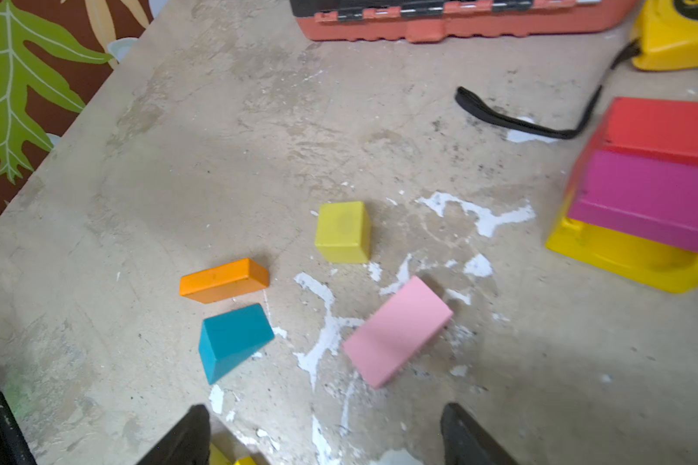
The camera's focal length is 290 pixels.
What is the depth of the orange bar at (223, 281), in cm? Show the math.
Real span ≈ 6.5 cm
Edges: (179, 293), (267, 270)
Span in the image = sqrt((267 - 179)^2 + (293 - 270)^2) = 91 px
Distance from the camera = focal length * real span / span in the image = 290 * 6.5 / 91 = 20.7 cm
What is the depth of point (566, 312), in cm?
15.6
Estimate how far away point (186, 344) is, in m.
0.230
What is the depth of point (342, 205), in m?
0.191
